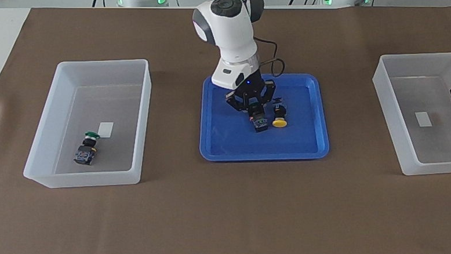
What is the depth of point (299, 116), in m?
0.996
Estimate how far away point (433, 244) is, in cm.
80.8
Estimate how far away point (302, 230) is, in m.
0.823
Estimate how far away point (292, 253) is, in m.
0.791
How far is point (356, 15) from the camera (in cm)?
122.5
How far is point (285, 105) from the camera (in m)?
1.007
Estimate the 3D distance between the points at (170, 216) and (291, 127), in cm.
38.2
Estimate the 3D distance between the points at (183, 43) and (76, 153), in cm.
44.8
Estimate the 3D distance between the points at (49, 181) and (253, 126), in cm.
51.8
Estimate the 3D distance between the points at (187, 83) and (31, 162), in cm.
43.6
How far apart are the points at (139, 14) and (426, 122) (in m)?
0.959
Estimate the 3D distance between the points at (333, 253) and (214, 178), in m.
0.319
